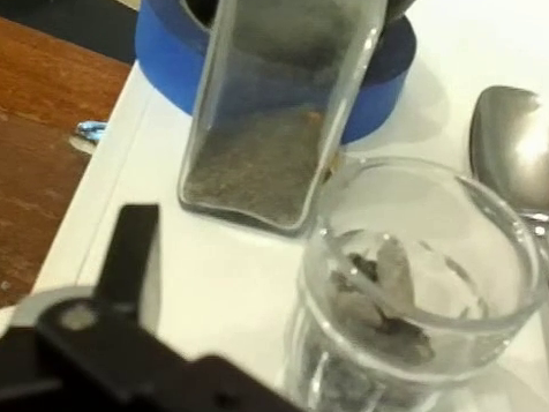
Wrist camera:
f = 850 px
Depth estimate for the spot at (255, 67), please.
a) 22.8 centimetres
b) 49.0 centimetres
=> a
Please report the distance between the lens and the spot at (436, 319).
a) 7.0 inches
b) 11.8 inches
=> a
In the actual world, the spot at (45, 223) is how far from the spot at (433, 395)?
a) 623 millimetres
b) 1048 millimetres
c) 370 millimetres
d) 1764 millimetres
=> c
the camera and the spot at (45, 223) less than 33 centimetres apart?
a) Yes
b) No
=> b
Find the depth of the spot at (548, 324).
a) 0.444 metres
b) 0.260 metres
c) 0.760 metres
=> b
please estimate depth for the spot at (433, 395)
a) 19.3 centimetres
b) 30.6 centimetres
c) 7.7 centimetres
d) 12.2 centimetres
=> a
